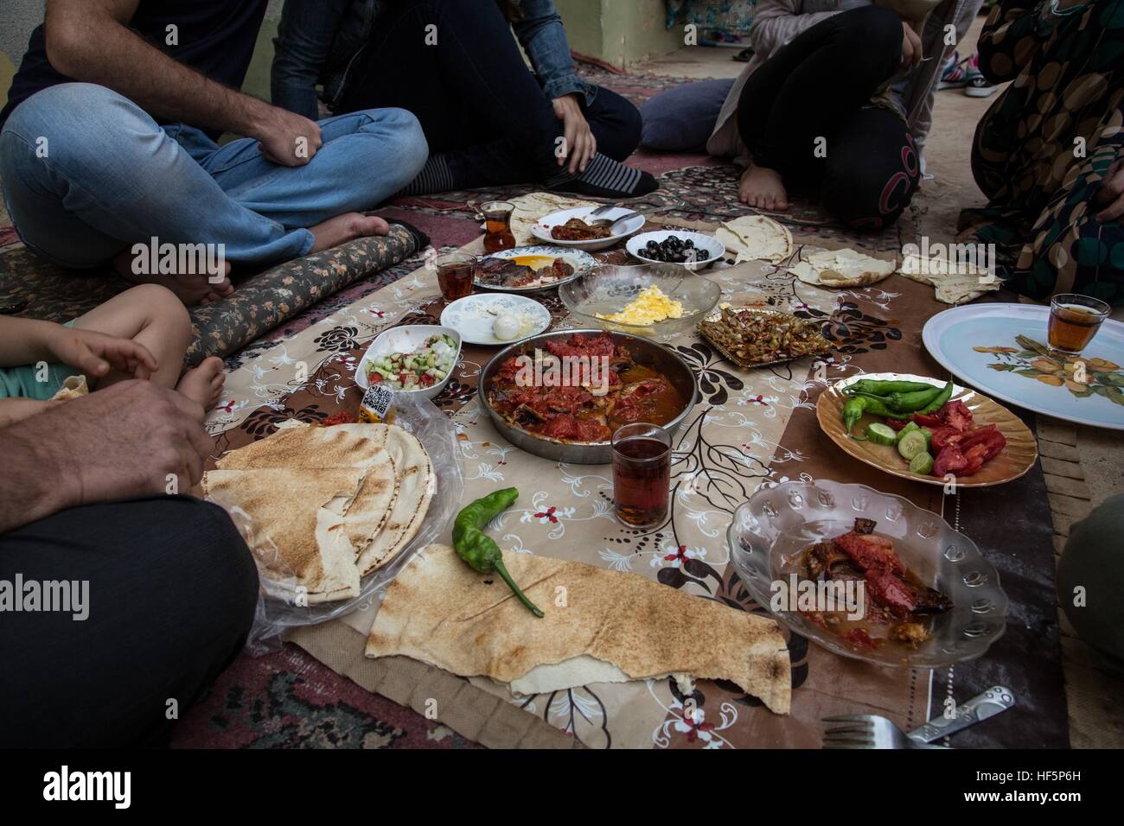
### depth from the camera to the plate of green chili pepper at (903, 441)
74.3 centimetres

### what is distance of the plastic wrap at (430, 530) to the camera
69.3 centimetres

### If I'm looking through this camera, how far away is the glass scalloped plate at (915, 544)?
62.9 centimetres

